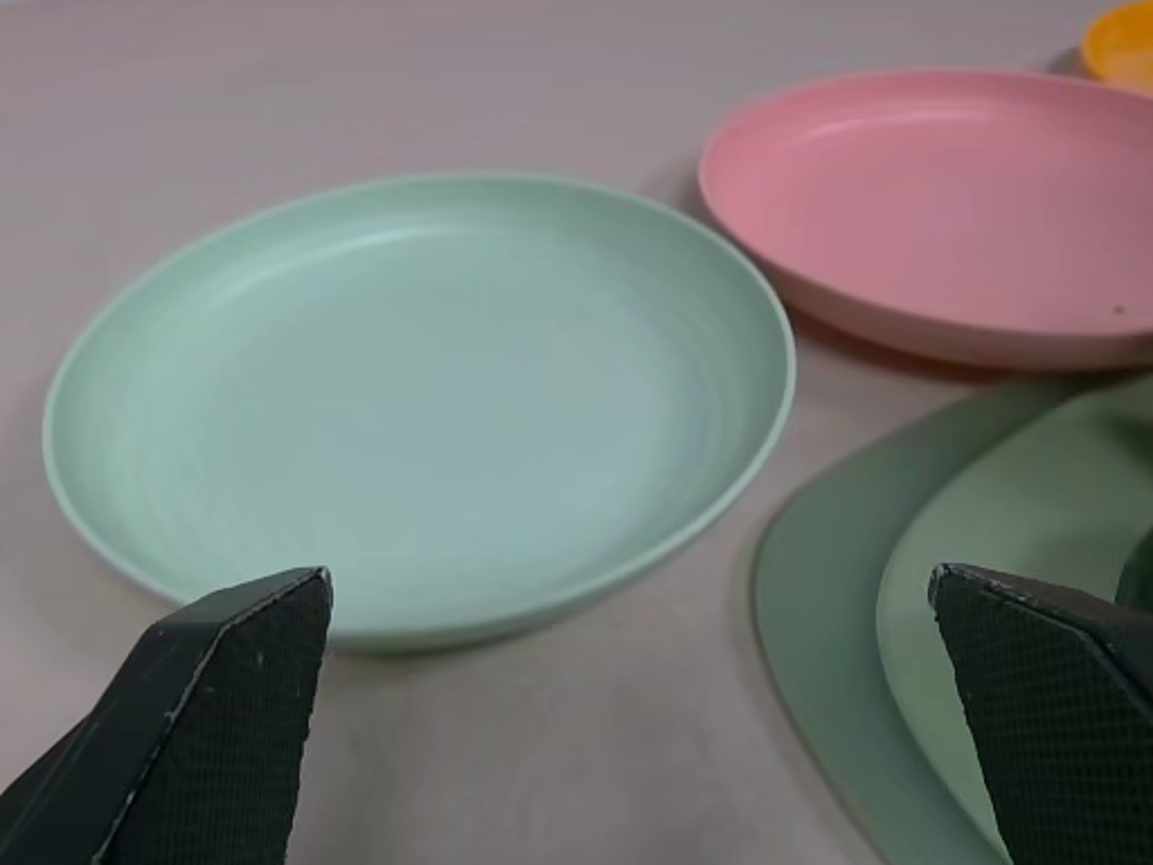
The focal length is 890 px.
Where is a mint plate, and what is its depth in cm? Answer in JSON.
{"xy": [422, 406], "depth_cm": 24.9}
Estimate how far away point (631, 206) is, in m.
0.29
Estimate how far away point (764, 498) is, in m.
0.22
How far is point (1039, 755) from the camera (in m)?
0.08
